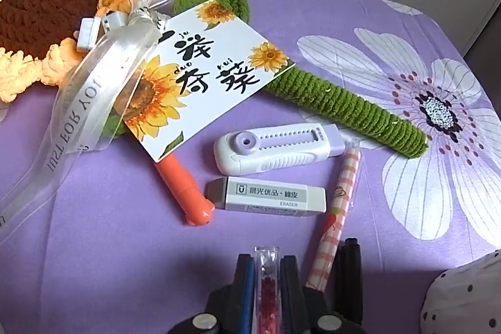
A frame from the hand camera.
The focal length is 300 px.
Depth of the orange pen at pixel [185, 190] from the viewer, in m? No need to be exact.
0.15 m.

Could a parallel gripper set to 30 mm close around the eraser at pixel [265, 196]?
Yes.

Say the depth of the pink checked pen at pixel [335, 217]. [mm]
162 mm.

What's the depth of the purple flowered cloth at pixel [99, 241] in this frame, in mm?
141 mm.

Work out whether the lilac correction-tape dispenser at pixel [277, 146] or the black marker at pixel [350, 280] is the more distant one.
The lilac correction-tape dispenser.

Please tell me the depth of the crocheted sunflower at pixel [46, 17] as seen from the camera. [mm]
143 mm.

